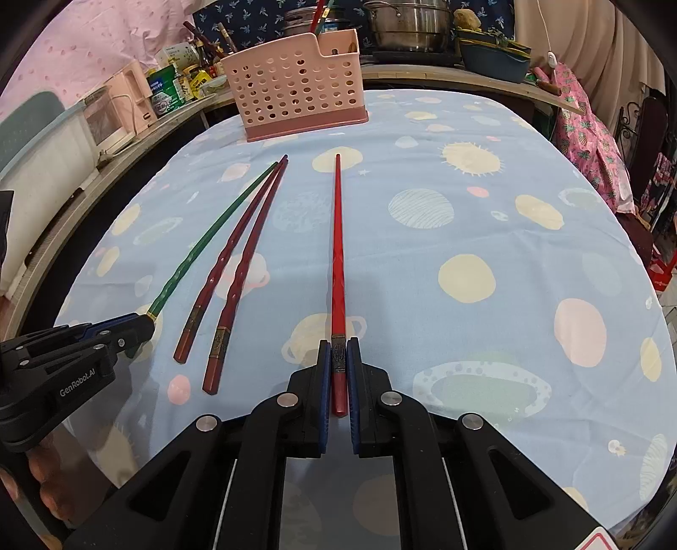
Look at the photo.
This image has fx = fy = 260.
Seen from the camera, the pink basket @ (296, 89) lies at a depth of 10.7 inches.
Measured in 3D, the distance from the pink basket @ (296, 89) to the spot at (349, 490) is 15.6 inches.
The spot at (466, 229) and the spot at (475, 359) differ in depth, and the closer of them is the spot at (475, 359).
Judging by eye, the spot at (349, 490) is 3.4 inches from the camera.
The distance from the red chopstick @ (337, 254) to the spot at (132, 298) is 7.3 inches.
The depth of the red chopstick @ (337, 254) is 6.5 inches.
Along the camera's viewing axis, the spot at (249, 150) is 12.2 inches out.
In this photo, of the spot at (132, 298) and the spot at (510, 156), the more distant one is the spot at (510, 156).
